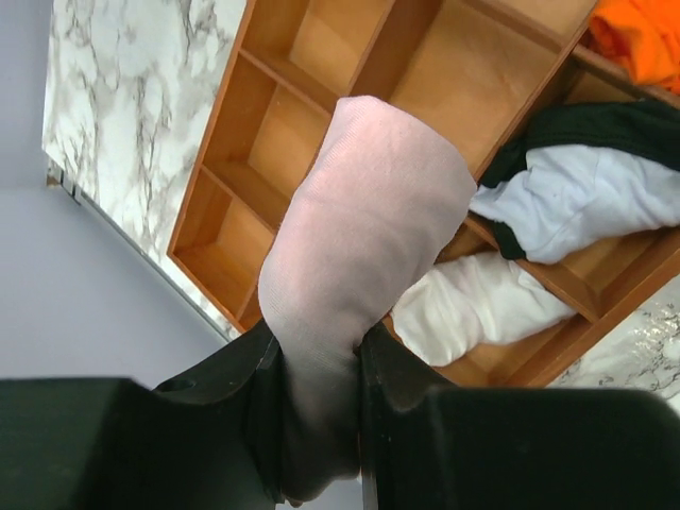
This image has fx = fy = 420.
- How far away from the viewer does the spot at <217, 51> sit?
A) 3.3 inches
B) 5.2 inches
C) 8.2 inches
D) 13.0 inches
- D) 13.0 inches
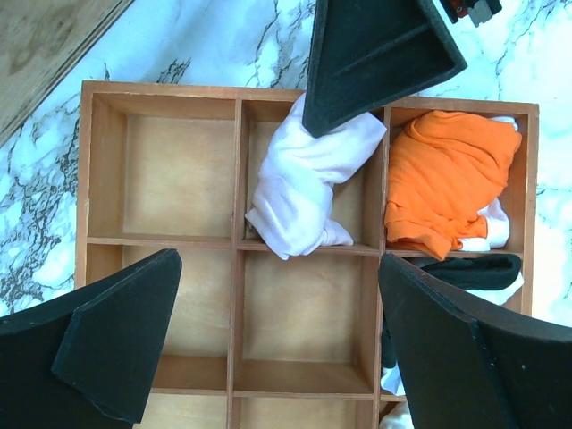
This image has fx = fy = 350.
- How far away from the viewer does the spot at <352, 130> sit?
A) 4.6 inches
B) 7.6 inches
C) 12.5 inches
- B) 7.6 inches
